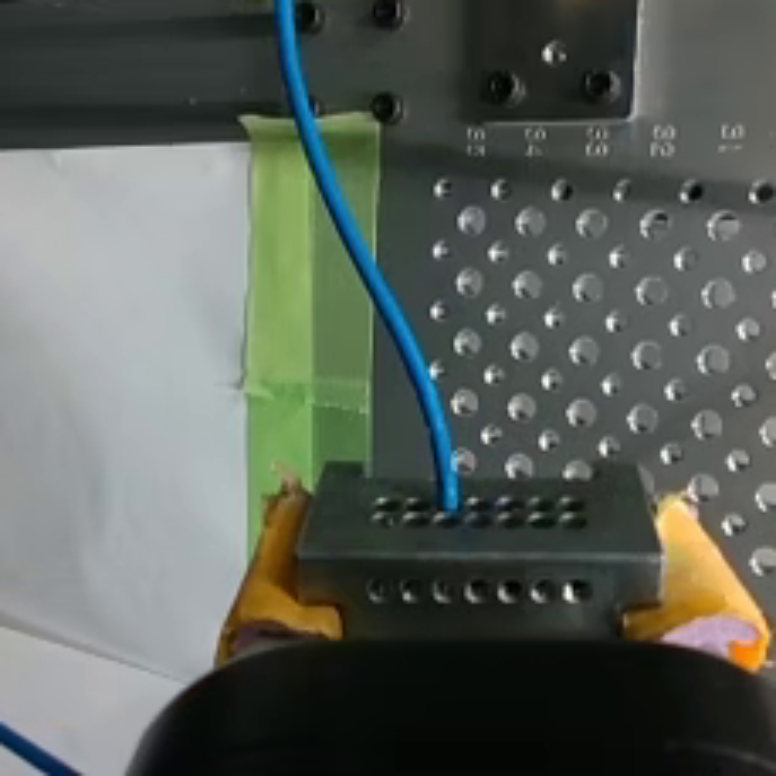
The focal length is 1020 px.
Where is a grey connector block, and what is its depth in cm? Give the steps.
Pixel: (479, 530)
Edge pixels: (296, 550), (659, 550)
Apparent size = 659 - 296 = 363 px
Physical size: about 4.0 cm
Depth = focal length * physical size / apparent size = 1020 * 4.0 / 363 = 11.2 cm
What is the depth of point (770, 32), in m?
0.292
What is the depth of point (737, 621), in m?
0.112
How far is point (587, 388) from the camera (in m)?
0.325
